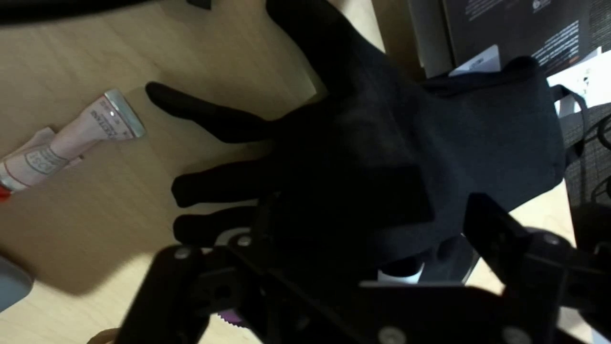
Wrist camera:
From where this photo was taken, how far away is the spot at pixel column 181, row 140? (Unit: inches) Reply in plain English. The spot at pixel column 181, row 140 is at a depth of 8 inches.
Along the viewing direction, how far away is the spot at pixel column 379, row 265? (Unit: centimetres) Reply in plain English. From where the picture was taken, the spot at pixel column 379, row 265 is about 19 centimetres away.
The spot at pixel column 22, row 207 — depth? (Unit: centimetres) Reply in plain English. Along the camera's viewing axis, the spot at pixel column 22, row 207 is 21 centimetres out.
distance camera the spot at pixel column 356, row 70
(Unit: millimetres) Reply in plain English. The distance between the lens and the spot at pixel column 356, row 70 is 177 millimetres.
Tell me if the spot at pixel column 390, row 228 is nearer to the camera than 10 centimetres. no
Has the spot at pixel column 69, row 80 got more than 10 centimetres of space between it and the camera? yes
